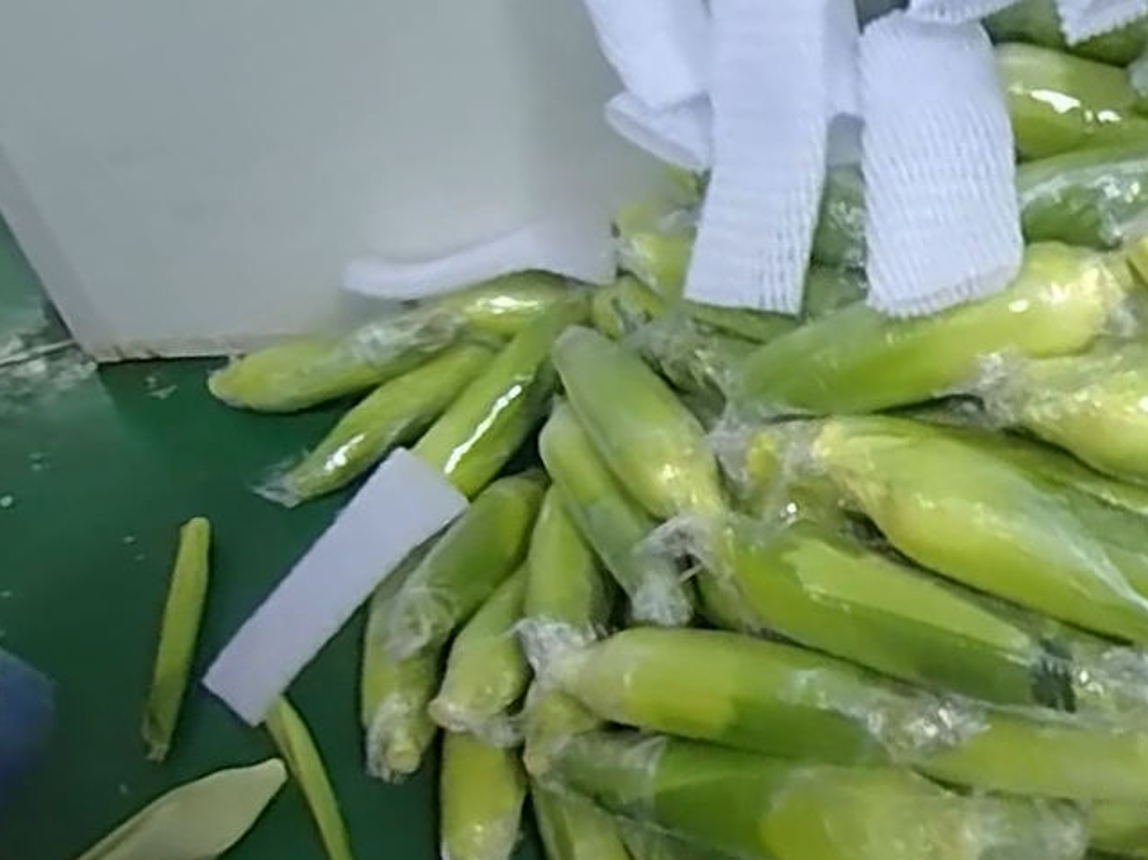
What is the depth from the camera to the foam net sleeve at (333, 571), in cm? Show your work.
Opposite edges: (437, 471), (219, 701)
True size parallel to the image plane ≈ 22.7 cm
Size in pixels = √((437 − 219)² + (701 − 471)²) = 317 px
Focal length ≈ 1110 px
Depth = focal length × true size / size in pixels = 1110 × 22.7 / 317 = 79.5 cm
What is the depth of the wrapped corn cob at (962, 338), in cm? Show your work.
Opposite edges: (740, 403), (1127, 274)
True size parallel to the image plane ≈ 20.4 cm
Size in pixels = √((1127 − 740)² + (403 − 274)²) = 408 px
Depth = focal length × true size / size in pixels = 1110 × 20.4 / 408 = 55.5 cm
